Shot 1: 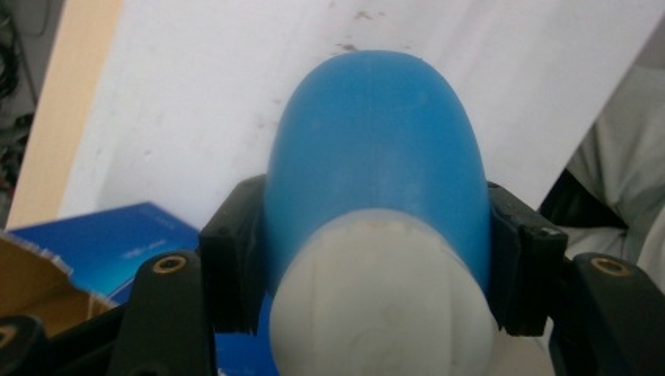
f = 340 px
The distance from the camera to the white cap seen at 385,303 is 5.7 cm.
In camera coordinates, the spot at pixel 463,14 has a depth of 32.1 cm.
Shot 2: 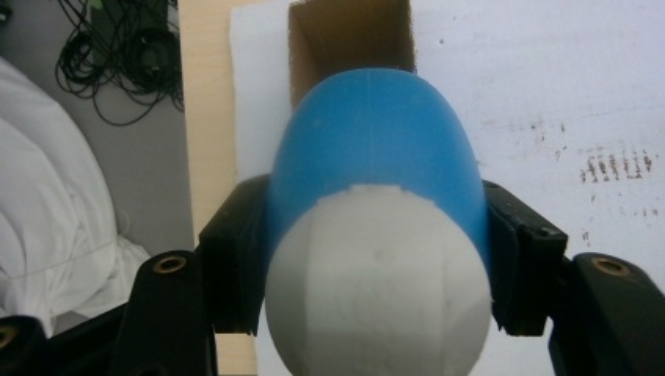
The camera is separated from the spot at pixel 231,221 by 7.6 cm.
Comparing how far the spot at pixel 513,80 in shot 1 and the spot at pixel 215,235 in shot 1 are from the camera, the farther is the spot at pixel 513,80 in shot 1.
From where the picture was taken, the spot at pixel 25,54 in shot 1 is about 119.2 cm away.
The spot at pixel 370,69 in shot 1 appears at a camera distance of 8.9 cm.
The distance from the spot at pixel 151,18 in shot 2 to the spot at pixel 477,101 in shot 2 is 122.6 cm.
